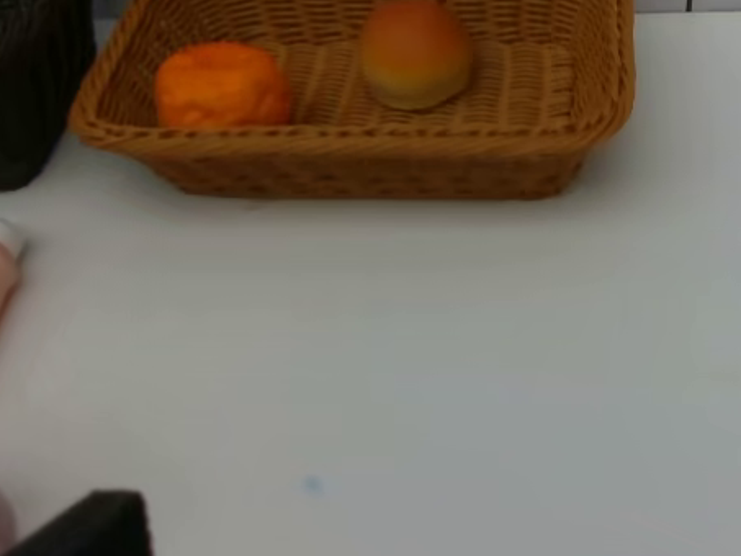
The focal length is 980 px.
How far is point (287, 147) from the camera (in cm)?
48.5
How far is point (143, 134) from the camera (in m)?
0.495
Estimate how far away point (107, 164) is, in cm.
58.8
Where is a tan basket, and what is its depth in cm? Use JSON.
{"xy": [543, 7], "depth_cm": 61.9}
